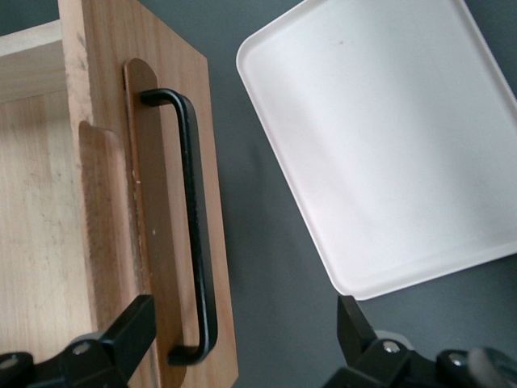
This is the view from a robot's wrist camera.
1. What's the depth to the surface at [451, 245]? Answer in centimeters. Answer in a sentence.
The surface at [451, 245] has a depth from the camera of 37.1 centimeters.
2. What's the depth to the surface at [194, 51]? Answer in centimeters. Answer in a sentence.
The surface at [194, 51] sits 23.9 centimeters from the camera.
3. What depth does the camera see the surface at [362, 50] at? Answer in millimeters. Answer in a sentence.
Seen from the camera, the surface at [362, 50] lies at a depth of 391 millimeters.
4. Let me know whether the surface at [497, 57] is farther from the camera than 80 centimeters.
No
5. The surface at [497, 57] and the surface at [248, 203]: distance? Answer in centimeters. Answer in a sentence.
The actual distance between the surface at [497, 57] and the surface at [248, 203] is close to 34.6 centimeters.
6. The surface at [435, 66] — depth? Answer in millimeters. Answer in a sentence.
The camera is separated from the surface at [435, 66] by 368 millimeters.
